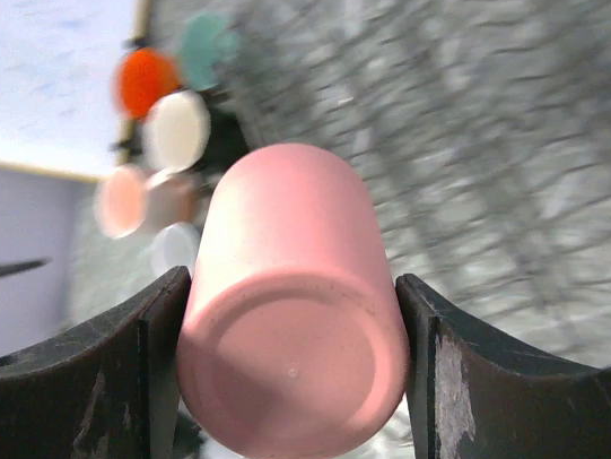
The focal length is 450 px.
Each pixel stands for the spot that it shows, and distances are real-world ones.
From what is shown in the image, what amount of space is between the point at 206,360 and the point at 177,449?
58.9 cm

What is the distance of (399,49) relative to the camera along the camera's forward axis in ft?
1.479

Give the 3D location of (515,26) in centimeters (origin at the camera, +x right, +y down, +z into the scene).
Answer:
(19.0, -18.3, 39.2)

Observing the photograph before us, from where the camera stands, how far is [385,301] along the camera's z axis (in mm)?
114

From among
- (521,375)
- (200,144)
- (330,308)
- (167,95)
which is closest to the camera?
(521,375)

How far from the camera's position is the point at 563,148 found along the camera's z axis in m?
0.374

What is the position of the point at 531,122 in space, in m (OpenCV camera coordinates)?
(0.201, -0.095, 0.387)

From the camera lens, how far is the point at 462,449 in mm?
84

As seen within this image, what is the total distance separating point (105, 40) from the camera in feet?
2.076

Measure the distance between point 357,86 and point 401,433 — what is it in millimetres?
368

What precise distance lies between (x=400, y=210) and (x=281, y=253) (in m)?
0.356

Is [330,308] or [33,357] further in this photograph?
[330,308]

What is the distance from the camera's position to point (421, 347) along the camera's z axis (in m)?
0.112

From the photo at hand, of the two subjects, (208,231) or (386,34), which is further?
(386,34)

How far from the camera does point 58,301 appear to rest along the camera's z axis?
31.69 inches

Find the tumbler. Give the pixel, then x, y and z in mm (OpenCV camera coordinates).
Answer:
(291, 341), at (-3, 29, 113)

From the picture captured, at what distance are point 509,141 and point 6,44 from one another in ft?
2.202

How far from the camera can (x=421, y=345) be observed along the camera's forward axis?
11.2 cm
